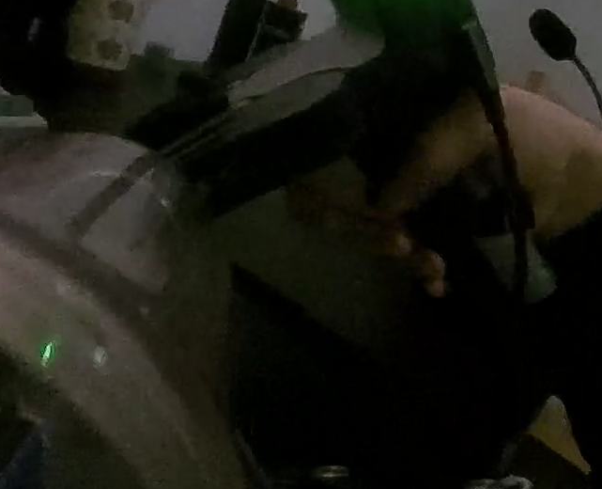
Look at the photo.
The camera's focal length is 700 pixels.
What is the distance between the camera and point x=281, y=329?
That's 29.7 centimeters.
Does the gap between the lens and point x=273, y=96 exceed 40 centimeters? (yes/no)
no
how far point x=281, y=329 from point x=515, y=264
Best guess: 10.2 centimeters.
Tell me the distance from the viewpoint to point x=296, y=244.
Around 40.2 centimeters.
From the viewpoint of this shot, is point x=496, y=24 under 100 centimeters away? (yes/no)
no
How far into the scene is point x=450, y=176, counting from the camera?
Close to 25.0 centimeters.
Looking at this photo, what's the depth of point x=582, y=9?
That's 211.4 centimeters.
